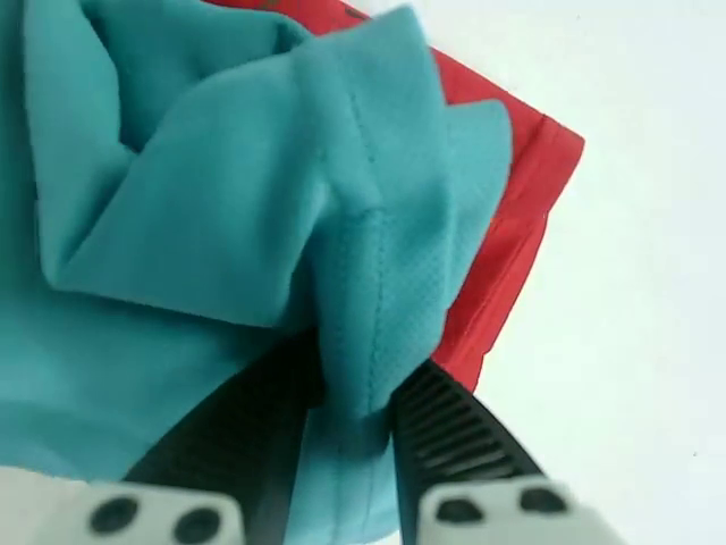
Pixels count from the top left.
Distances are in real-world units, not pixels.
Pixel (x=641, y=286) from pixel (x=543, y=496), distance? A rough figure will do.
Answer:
19 centimeters
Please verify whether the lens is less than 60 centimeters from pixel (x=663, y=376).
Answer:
Yes
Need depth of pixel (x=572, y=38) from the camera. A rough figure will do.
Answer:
21 centimeters
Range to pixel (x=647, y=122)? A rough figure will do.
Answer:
23 centimeters
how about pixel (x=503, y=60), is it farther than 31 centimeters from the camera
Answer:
No
